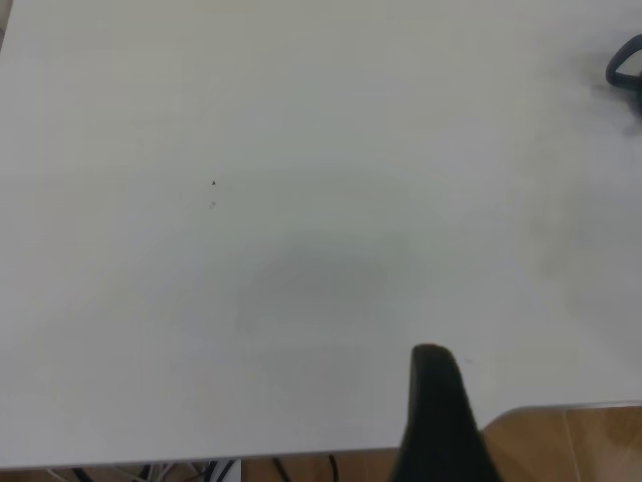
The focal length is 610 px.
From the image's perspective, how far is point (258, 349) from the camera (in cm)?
49.4

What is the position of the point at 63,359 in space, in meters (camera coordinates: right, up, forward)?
(-0.210, -0.089, 0.493)

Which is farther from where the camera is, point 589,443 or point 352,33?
point 589,443

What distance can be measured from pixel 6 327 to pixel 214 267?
0.565ft

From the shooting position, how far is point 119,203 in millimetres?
555

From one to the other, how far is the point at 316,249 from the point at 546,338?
201 millimetres

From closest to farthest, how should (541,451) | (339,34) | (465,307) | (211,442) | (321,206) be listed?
(211,442)
(465,307)
(321,206)
(339,34)
(541,451)

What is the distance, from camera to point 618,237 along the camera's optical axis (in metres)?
0.533

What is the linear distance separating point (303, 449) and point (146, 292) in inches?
7.22

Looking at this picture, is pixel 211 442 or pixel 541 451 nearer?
pixel 211 442

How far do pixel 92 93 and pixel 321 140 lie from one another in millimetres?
232

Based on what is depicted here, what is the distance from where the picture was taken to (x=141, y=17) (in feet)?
2.141

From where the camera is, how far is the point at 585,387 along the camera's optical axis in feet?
1.564

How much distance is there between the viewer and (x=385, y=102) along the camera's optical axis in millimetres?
600

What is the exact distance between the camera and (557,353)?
0.489m

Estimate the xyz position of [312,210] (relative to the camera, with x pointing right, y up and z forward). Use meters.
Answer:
(-0.014, 0.034, 0.549)

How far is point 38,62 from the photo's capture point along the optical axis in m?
0.627

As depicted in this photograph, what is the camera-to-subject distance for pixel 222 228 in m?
0.542

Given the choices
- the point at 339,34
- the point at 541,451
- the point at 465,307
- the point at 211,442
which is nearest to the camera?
the point at 211,442

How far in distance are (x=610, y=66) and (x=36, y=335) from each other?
0.561m

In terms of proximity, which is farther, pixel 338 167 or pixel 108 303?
pixel 338 167

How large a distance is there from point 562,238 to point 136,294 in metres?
0.365

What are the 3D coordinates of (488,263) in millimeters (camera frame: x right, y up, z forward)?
(136, -13, 523)
